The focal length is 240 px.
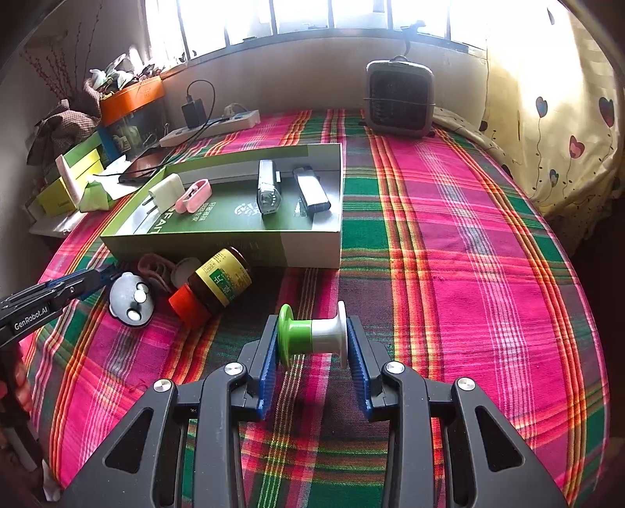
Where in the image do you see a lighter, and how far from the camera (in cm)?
(312,192), 21.8 cm

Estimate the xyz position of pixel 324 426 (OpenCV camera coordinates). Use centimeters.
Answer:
(0.7, 8.4, 10.2)

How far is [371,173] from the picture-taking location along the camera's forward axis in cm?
25.8

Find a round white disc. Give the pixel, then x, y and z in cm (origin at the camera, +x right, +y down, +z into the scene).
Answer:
[130, 301], at (-13.6, 2.9, 14.3)

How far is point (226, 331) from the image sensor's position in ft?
0.477

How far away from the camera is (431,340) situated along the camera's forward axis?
0.127 metres

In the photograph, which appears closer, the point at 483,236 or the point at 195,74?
the point at 483,236

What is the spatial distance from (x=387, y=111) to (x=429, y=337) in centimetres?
35.2

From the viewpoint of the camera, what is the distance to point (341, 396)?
4.43 inches

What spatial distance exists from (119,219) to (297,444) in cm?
27.2

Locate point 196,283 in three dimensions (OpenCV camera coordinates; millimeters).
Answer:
(-70, 13, 135)

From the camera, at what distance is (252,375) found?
0.072m

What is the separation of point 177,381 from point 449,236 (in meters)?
0.234

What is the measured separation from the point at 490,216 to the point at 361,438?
0.235 meters

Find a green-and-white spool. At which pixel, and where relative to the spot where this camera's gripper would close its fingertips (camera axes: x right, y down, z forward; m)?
(312, 335), offset (0.000, -0.004, -0.025)

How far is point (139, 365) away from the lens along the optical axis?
0.420 ft

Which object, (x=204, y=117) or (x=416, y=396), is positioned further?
(x=204, y=117)

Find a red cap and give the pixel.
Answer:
[190,306]

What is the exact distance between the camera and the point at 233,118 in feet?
1.460

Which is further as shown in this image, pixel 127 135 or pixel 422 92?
pixel 127 135

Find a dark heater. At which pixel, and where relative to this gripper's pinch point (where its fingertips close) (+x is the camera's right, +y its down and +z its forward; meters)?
(400, 102), offset (0.141, -0.291, 0.172)

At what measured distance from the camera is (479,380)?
0.103 m
